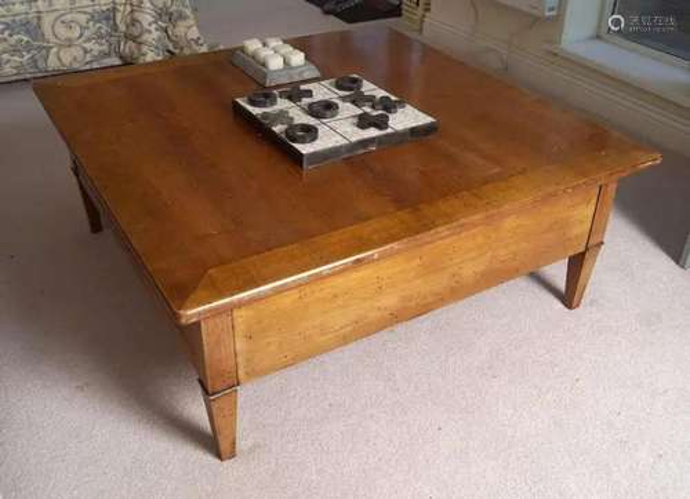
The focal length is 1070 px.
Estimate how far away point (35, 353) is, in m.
2.570
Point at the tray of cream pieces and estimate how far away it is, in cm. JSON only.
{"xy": [273, 62], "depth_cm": 276.4}
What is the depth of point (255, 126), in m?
2.539
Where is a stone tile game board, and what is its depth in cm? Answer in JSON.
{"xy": [333, 119], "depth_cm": 252.0}
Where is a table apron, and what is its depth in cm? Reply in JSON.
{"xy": [406, 283], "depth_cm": 230.1}
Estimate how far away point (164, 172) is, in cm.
235.9
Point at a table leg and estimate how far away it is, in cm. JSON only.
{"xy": [217, 377], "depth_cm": 215.2}
